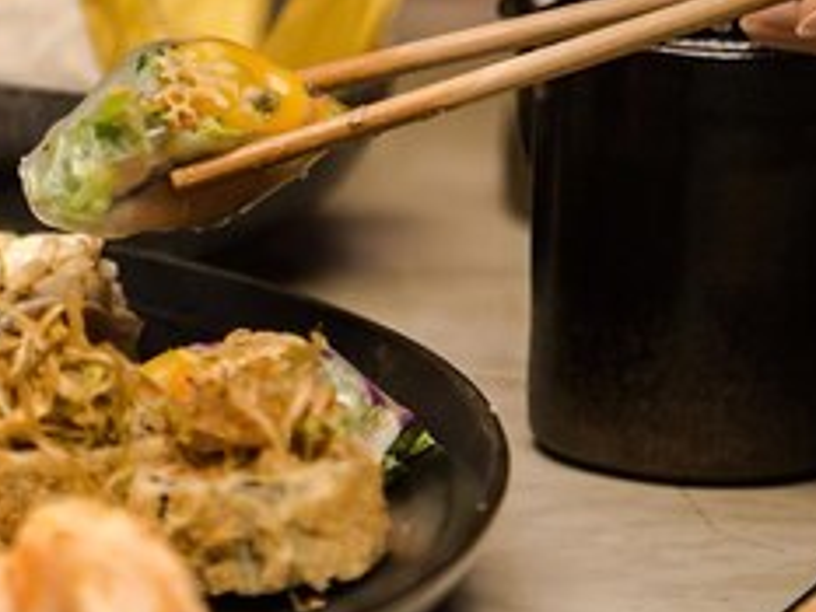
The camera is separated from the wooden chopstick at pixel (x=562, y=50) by 67 centimetres.
